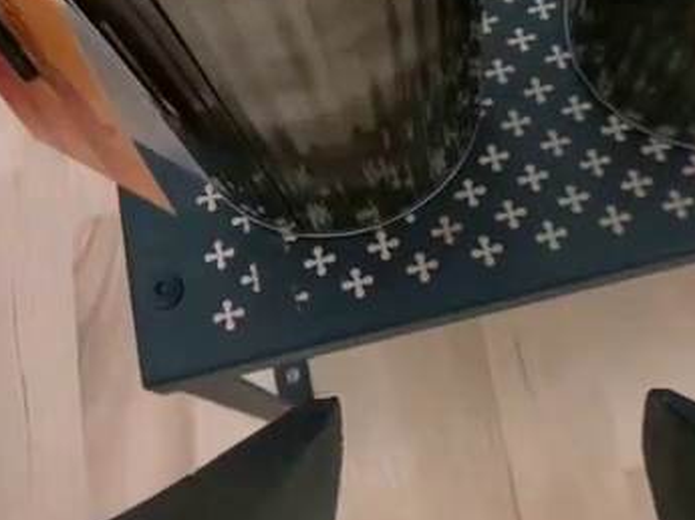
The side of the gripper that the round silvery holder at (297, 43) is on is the left.
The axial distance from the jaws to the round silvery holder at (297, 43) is 0.008 m.
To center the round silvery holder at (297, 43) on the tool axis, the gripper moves 0.031 m to the left and 0.059 m up.
